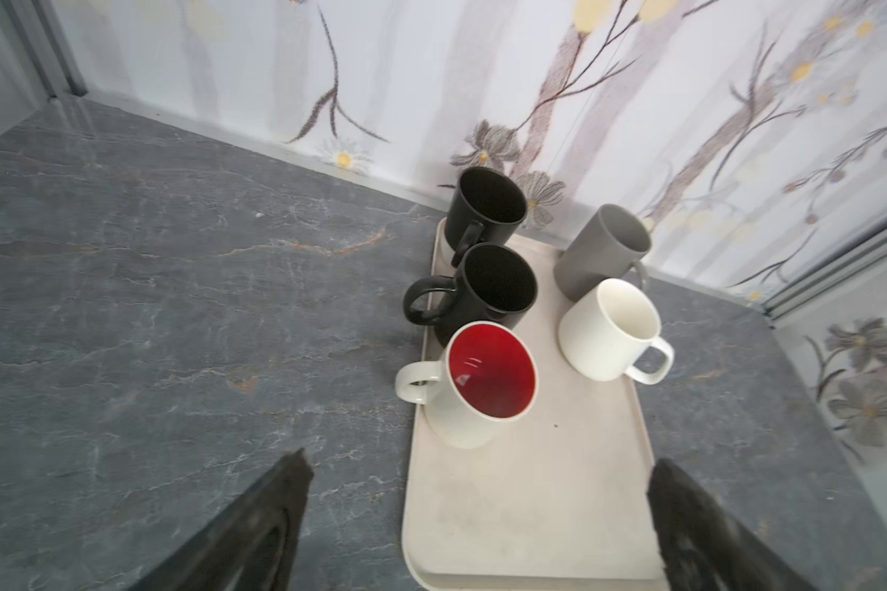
Query: Say the move that gets the fingers lined up with the beige tray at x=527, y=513. In millimeters, please.
Result: 47 to the right, 238 down
Query: How far am I from the black mug at x=506, y=293, measured at the fingertips, in millimeters? Number only.
Result: 287
Query: In order to align with the white mug at x=609, y=328, should the arm translate left or right?
Result: right
